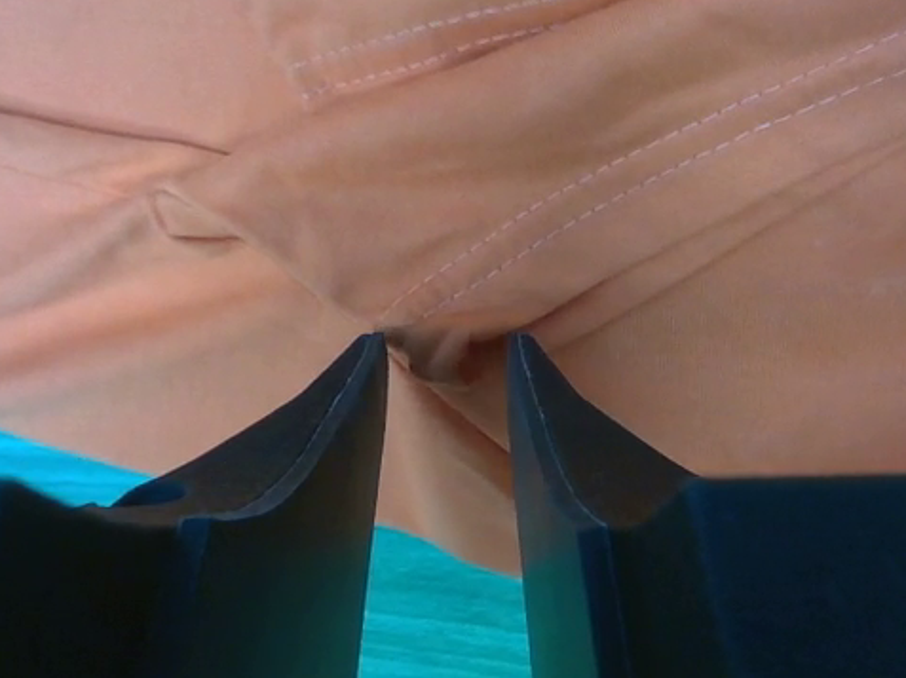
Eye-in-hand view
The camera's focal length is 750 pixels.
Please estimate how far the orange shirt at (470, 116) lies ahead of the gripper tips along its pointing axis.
approximately 3.4 cm
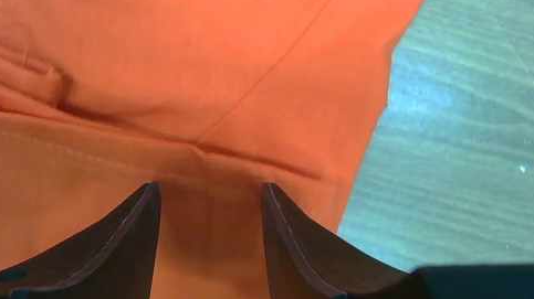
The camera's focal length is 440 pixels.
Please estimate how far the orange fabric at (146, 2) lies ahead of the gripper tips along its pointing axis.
approximately 6.5 cm
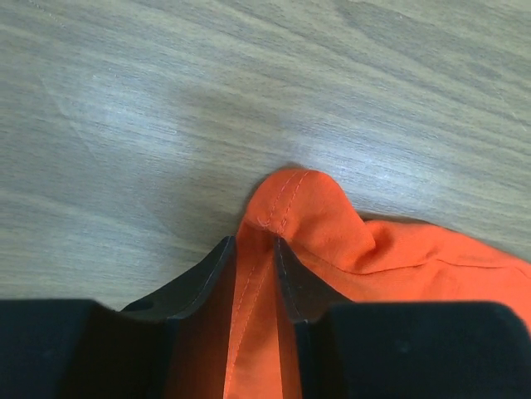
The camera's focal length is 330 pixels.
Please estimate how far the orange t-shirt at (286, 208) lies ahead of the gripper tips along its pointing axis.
approximately 1.5 cm
